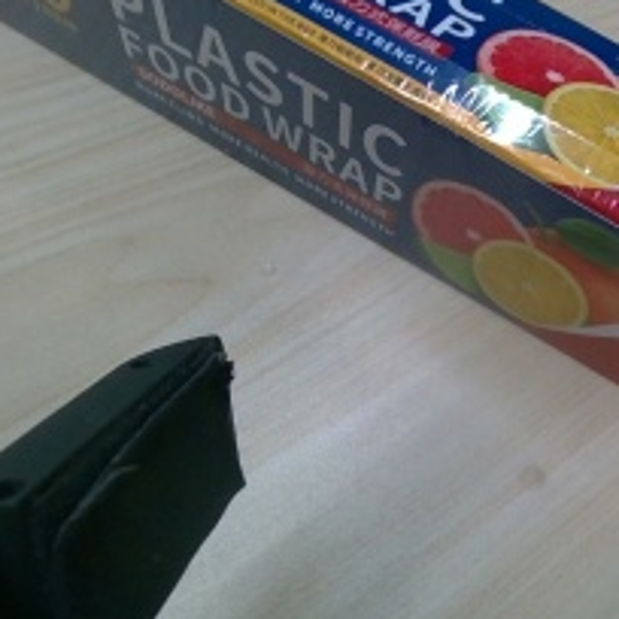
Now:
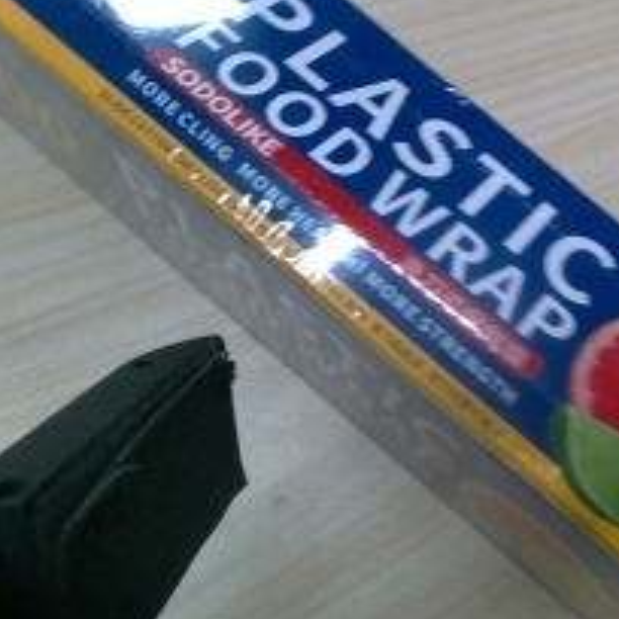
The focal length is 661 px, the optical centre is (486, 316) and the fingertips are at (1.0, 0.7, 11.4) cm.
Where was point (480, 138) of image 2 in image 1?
out of view
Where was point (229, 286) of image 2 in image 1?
[205, 93]
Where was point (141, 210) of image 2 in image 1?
[127, 44]
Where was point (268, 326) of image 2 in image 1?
[240, 121]
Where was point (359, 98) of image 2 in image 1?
out of view
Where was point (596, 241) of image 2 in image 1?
out of view
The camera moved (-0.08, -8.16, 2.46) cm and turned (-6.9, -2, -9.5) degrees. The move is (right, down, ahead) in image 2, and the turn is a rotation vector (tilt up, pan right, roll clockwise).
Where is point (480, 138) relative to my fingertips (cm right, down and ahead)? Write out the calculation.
In image 1: out of view, so can't triangulate
Depth by eye ~ 12.2 cm
Right of the camera = (x - centre x) * depth / focal length = (480 - 486) * 12.2 / 661 = -0.1 cm
Down from the camera = (y - centre y) * depth / focal length = (138 - 316) * 12.2 / 661 = -3.3 cm
From the fingertips = (right, down, depth) - fingertips = (-0.1, -3.3, 12.2) - (1.0, 0.7, 11.4) = (-1.1, -4.0, 0.8) cm
Between the fingers? no
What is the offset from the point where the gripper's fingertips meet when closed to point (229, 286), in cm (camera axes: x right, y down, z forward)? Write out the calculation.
In image 1: (205, 93)
Lens distortion: small
Corrected for the turn = (205, 93) rotated by (6.9, 2, 9.5) degrees = (266, -40)
Shift in y = -40 - 286 = -326 px
Pixels from centre = -40 - 316 = -356 px
Depth = (focal length * move down - pixels from centre * move ahead) / shift = (661 * (-8.16) - (-356) * 2.46) / (-326) = (-5393.76 - (-875.76)) / (-326) = -4518 / (-326) = 13.9 cm
Right of the camera = (x - centre x) * depth / focal length = (229 - 486) * 13.9 / 661 = -5.4 cm
Down from the camera = (y - centre y) * depth / focal length = (286 - 316) * 13.9 / 661 = -0.6 cm
From the fingertips = (right, down, depth) - fingertips = (-5.4, -0.6, 13.9) - (1.0, 0.7, 11.4) = (-6.4, -1.3, 2.5) cm
Between the fingers? no
